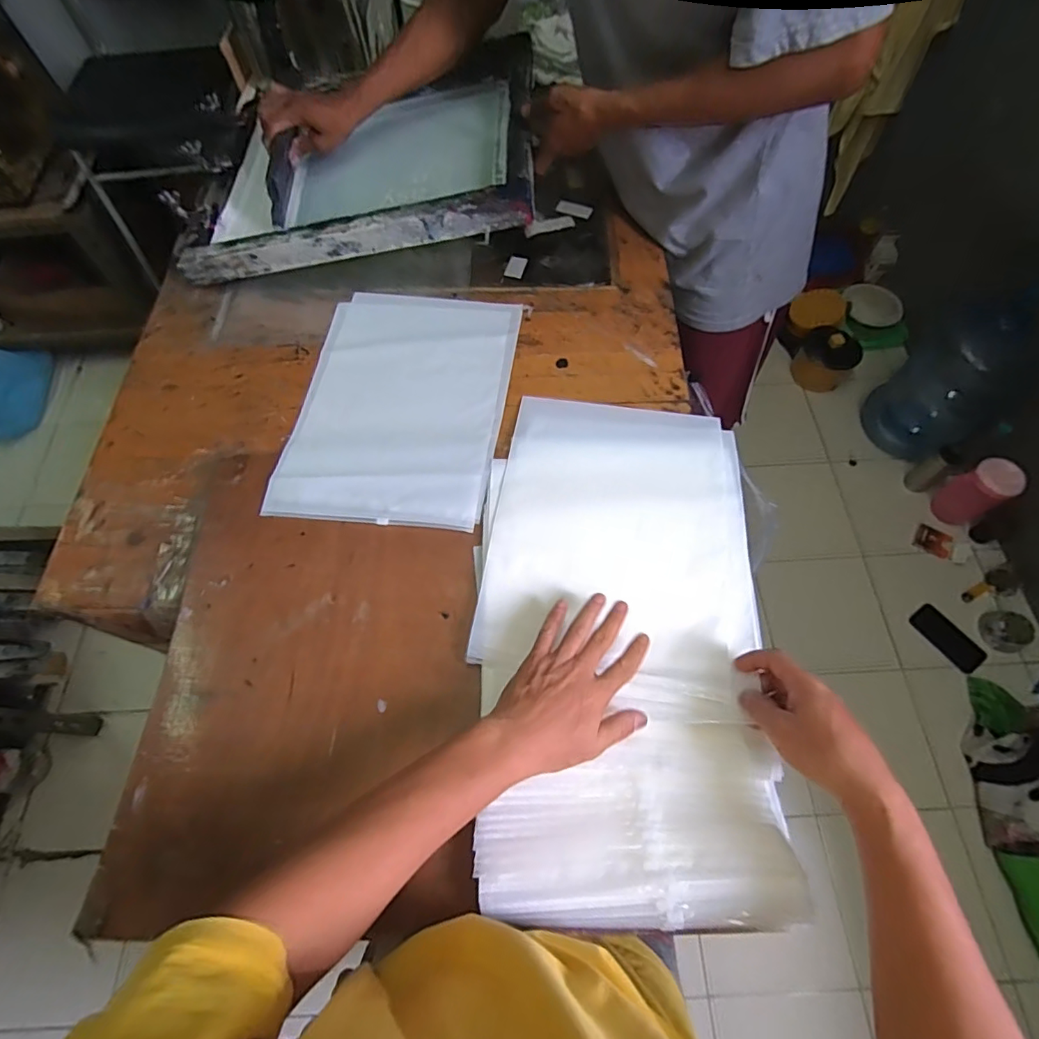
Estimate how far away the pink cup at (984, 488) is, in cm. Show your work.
Edges: (934, 517), (1017, 465)
Physical size ≈ 26.1 cm
Size in pixels = √((1017 - 934)² + (517 - 465)²) = 98 px
Focal length ≈ 520 px
Distance from the camera = focal length × physical size / size in pixels = 520 × 26.1 / 98 = 138.5 cm
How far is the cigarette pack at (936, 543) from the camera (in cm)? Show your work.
Edges: (914, 533), (954, 551)
Physical size ≈ 11.8 cm
Size in pixels = √((954 - 914)² + (551 - 533)²) = 44 px
Distance from the camera = focal length × physical size / size in pixels = 520 × 11.8 / 44 = 139.5 cm
